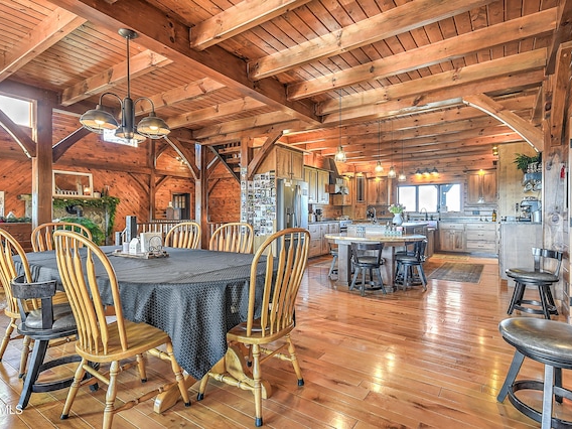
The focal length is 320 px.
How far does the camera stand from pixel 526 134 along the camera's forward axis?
3907mm

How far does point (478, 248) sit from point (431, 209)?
73.2 inches

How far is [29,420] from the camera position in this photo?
1.73m

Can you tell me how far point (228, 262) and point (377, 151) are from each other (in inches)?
274

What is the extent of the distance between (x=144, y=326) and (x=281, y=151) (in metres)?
5.22

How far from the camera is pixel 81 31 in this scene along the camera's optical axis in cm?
304

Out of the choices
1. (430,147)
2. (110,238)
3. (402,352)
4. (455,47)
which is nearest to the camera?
(402,352)

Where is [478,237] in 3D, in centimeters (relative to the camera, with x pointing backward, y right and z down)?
(-805, 491, 58)

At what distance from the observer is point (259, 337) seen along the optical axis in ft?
5.60

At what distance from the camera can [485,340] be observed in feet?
8.77

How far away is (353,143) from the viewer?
7571 millimetres

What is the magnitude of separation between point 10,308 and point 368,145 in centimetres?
728

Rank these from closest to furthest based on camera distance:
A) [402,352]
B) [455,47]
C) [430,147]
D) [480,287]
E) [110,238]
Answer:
[402,352] → [455,47] → [480,287] → [430,147] → [110,238]

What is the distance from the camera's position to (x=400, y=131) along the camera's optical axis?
6.63 meters

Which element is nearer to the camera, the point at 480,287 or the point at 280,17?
the point at 280,17

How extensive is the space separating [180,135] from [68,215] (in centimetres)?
417

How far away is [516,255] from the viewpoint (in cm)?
466

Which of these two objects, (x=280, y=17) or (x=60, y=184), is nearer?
(x=280, y=17)

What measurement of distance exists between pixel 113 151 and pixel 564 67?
9874 millimetres

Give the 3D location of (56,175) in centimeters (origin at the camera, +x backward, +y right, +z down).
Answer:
(-823, -577, -98)

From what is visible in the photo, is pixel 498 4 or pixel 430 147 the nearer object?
pixel 498 4

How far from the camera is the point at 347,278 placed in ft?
15.5

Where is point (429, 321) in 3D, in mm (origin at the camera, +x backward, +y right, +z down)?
(-3162, 1430, 1068)
